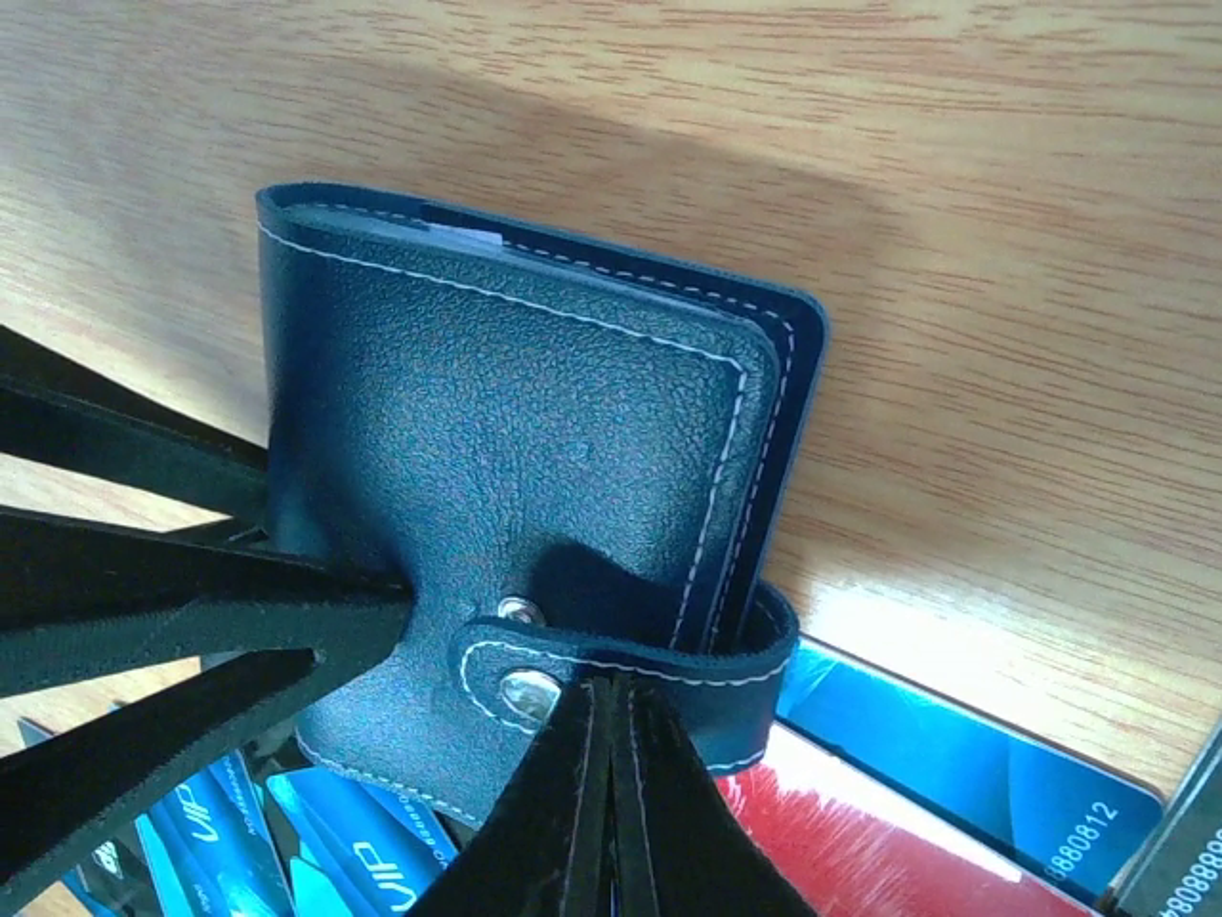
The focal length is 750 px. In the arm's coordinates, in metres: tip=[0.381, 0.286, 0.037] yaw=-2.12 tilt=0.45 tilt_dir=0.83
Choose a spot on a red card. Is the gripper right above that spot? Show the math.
Red card: pixel (854, 845)
Going straight down, the gripper lands at: (677, 623)
Gap right in the picture ~ 0.031 m
Gap up in the picture ~ -0.031 m
Picture right, in the arm's axes = (cos(yaw), sin(yaw)) = (cos(-2.12), sin(-2.12)) = (-0.522, -0.853)
Picture up, in the arm's axes = (-sin(yaw), cos(yaw)) = (0.853, -0.522)
Move = gap right * picture right + gap up * picture up = 0.031 * (-0.522, -0.853) + (-0.031) * (0.853, -0.522) = (-0.043, -0.010) m
Target = tip + move = (0.381, 0.286) + (-0.043, -0.010) = (0.338, 0.276) m
Length of the move = sqrt((-0.043)**2 + (-0.010)**2) = 0.044 m
Lined up (within 0.02 m)? 0.044 >= 0.02, so no
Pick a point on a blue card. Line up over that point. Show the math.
Blue card: pixel (1051, 810)
Going straight down, the gripper lands at: (677, 623)
Gap right in the picture ~ 0.054 m
Gap up in the picture ~ -0.015 m
Picture right, in the arm's axes = (cos(yaw), sin(yaw)) = (cos(-2.12), sin(-2.12)) = (-0.522, -0.853)
Picture up, in the arm's axes = (-sin(yaw), cos(yaw)) = (0.853, -0.522)
Move = gap right * picture right + gap up * picture up = 0.054 * (-0.522, -0.853) + (-0.015) * (0.853, -0.522) = (-0.041, -0.038) m
Target = tip + move = (0.381, 0.286) + (-0.041, -0.038) = (0.340, 0.248) m
Length of the move = sqrt((-0.041)**2 + (-0.038)**2) = 0.056 m
Lined up to begin with (within 0.02 m)? 0.056 >= 0.02, so no
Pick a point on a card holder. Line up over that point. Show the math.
Card holder: pixel (541, 419)
Going straight down, the gripper lands at: (677, 623)
Gap right in the picture ~ -0.012 m
Gap up in the picture ~ 0.037 m
Picture right, in the arm's axes = (cos(yaw), sin(yaw)) = (cos(-2.12), sin(-2.12)) = (-0.522, -0.853)
Picture up, in the arm's axes = (-sin(yaw), cos(yaw)) = (0.853, -0.522)
Move = gap right * picture right + gap up * picture up = -0.012 * (-0.522, -0.853) + 0.037 * (0.853, -0.522) = (0.038, -0.009) m
Target = tip + move = (0.381, 0.286) + (0.038, -0.009) = (0.419, 0.277) m
Length of the move = sqrt(0.038**2 + (-0.009)**2) = 0.039 m
Lined up to begin with (within 0.02 m)? 0.039 >= 0.02, so no
